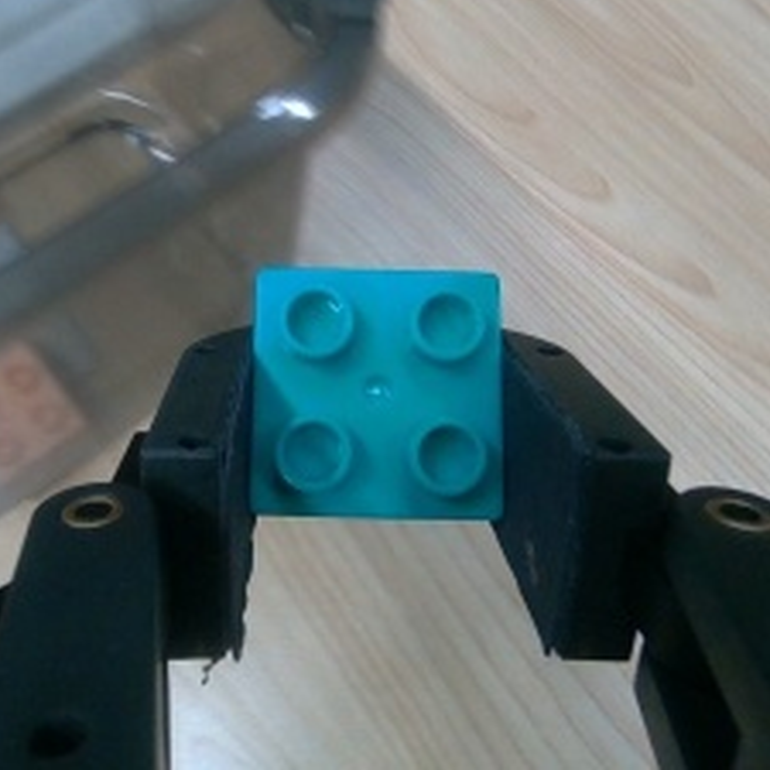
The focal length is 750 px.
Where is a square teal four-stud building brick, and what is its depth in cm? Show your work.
Location: (374, 340)
Edges: (376, 272), (376, 515)
Size in pixels = 515 - 272 = 243 px
Actual size ~ 3.2 cm
Depth = focal length * actual size / size in pixels = 750 * 3.2 / 243 = 9.9 cm
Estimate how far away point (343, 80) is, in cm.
14.2
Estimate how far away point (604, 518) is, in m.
0.074
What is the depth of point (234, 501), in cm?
8.2
